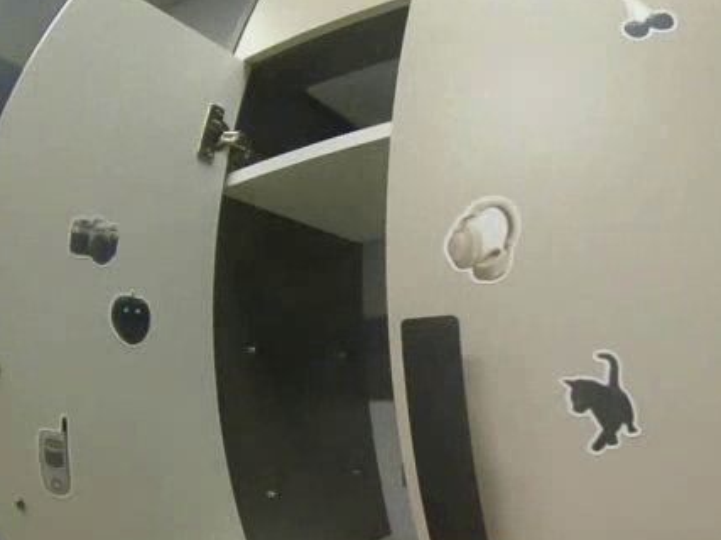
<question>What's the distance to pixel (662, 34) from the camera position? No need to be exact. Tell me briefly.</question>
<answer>Maybe 0.30 m.</answer>
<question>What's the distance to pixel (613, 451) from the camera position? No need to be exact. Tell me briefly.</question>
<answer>Maybe 0.25 m.</answer>
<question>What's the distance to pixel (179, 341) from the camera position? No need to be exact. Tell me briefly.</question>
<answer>Maybe 0.49 m.</answer>
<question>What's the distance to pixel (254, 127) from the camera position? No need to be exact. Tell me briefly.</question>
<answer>Maybe 0.60 m.</answer>
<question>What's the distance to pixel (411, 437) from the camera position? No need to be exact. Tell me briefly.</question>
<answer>Maybe 0.28 m.</answer>
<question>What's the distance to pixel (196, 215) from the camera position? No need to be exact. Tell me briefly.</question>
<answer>Maybe 0.52 m.</answer>
